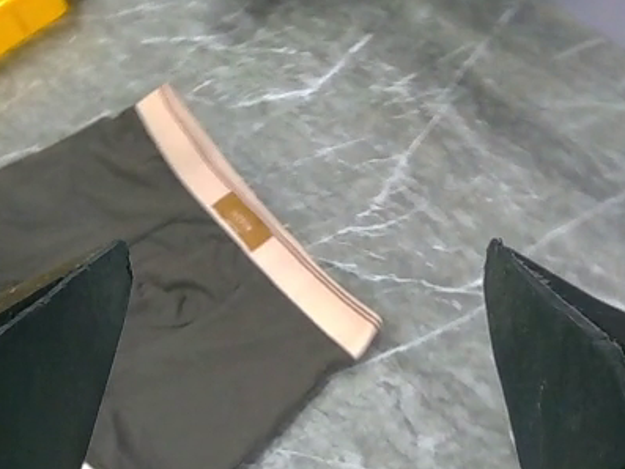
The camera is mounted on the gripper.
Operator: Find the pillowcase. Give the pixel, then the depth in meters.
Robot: no pillowcase in view
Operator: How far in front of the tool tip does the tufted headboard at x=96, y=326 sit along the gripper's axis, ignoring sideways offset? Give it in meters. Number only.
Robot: no tufted headboard in this image
